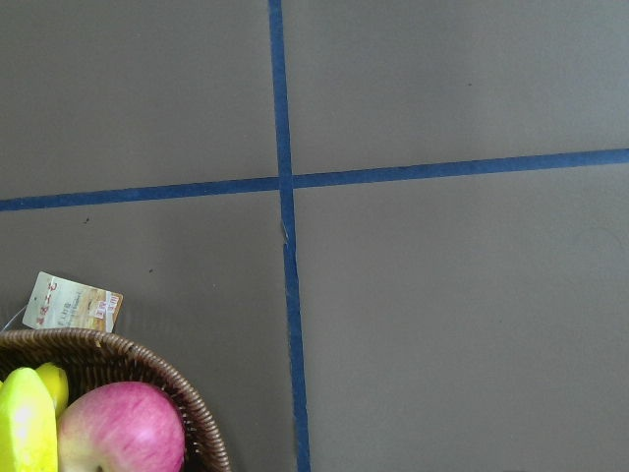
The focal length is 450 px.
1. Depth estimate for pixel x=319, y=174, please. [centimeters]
The depth is 34.2 cm.
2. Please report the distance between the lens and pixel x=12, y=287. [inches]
Around 14.3 in.
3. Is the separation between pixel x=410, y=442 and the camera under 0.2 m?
no
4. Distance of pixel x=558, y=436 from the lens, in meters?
Somewhere near 0.327 m.
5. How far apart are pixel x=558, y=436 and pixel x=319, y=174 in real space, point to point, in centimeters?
roughly 25.8 cm
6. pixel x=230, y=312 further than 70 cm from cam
no
